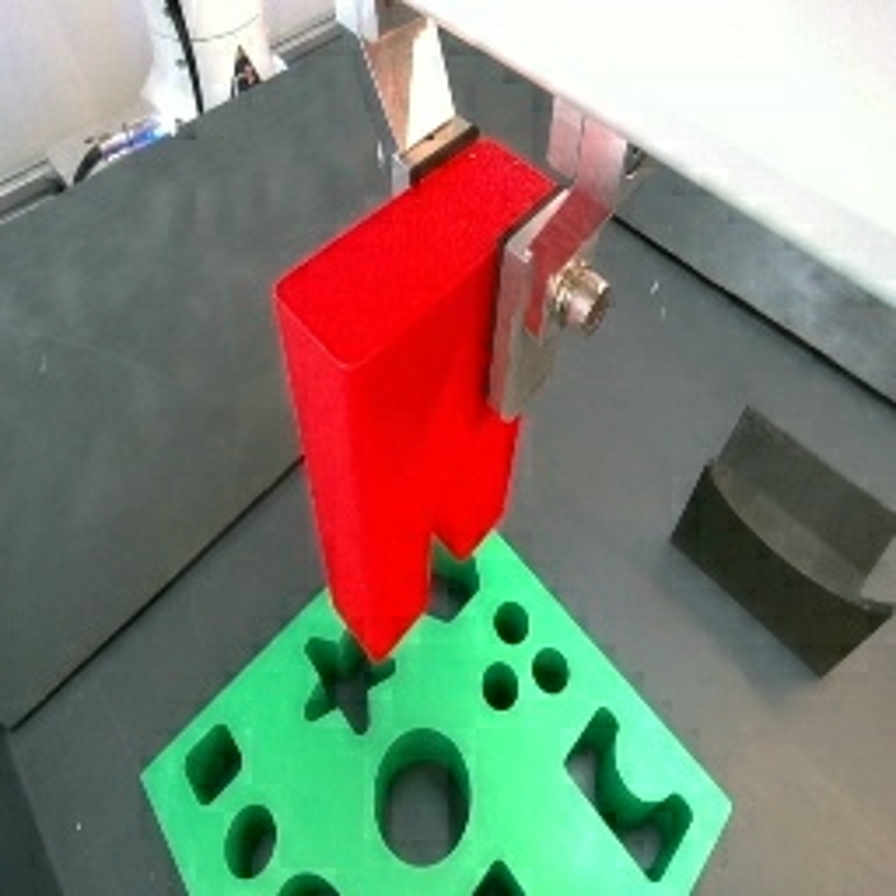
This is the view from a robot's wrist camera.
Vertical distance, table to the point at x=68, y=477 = 3 inches
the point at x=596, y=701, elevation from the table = 2 inches
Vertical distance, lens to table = 14 inches
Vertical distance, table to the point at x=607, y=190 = 12 inches
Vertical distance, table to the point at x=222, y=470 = 1 inch
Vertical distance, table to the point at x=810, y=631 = 1 inch
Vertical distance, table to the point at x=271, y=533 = 0 inches
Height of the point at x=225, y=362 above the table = 3 inches
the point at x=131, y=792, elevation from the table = 0 inches
